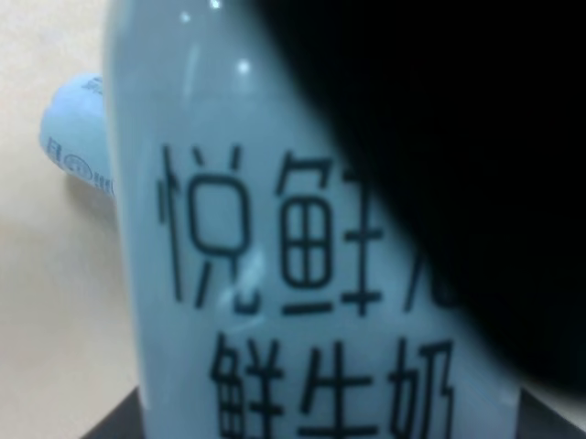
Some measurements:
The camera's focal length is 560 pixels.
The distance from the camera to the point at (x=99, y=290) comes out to 11.2 inches.
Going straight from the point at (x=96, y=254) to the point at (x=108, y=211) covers 0.9 inches.
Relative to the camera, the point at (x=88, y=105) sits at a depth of 10.0 inches.
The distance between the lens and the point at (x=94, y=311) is 11.1 inches.
